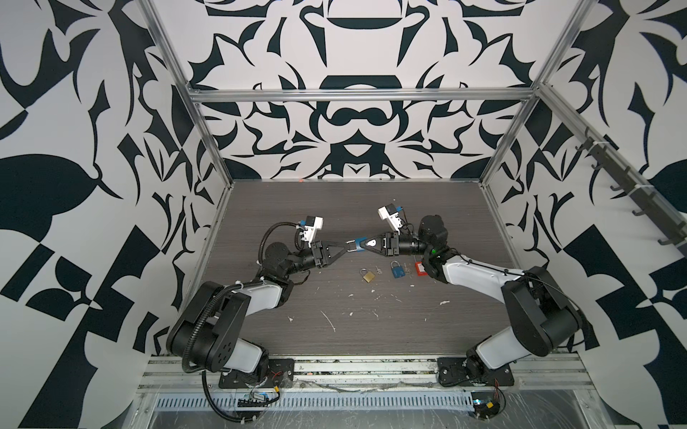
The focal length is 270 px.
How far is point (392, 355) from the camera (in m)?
0.80
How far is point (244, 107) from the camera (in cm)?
100.6
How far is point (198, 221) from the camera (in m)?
1.04
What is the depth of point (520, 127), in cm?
103.8
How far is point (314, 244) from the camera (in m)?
0.71
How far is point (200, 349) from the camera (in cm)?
43.2
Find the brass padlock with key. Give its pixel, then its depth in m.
(368, 276), 0.947 m
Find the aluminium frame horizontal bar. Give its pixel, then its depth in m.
(365, 95), 0.957 m
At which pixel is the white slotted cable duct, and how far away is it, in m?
(163, 402), 0.715 m
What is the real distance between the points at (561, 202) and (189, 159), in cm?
126.0
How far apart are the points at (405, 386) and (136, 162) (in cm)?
94.6
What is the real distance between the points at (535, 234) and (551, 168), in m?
0.23
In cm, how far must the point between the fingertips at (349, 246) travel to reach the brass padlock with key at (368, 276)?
24.0
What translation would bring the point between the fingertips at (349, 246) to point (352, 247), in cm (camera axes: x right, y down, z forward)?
1.0, 0.2, -0.2
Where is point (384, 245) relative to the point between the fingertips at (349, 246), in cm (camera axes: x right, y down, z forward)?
9.5, -0.7, -2.0
